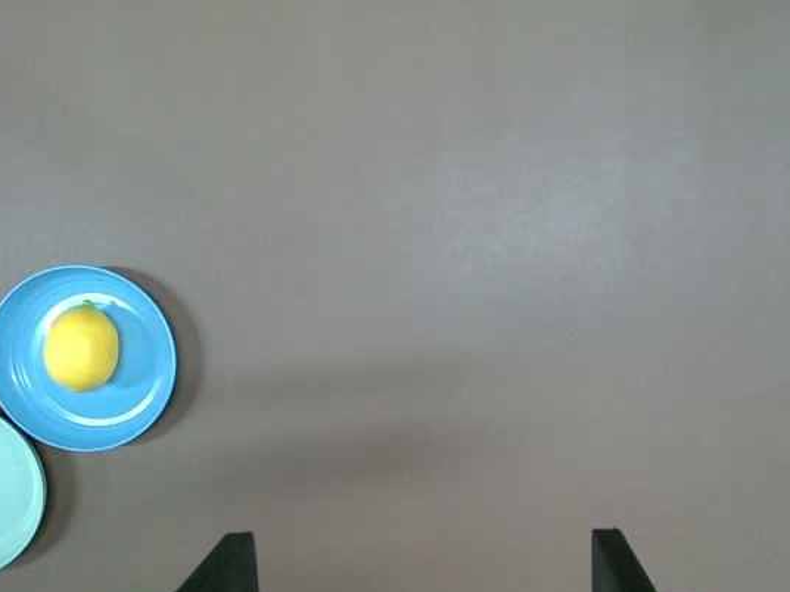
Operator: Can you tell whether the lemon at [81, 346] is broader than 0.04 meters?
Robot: yes
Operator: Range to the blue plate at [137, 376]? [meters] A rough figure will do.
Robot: 0.62 meters
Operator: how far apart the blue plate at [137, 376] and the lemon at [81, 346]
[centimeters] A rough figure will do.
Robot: 7 centimeters
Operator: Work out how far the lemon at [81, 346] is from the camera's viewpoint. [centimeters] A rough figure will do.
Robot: 56 centimeters
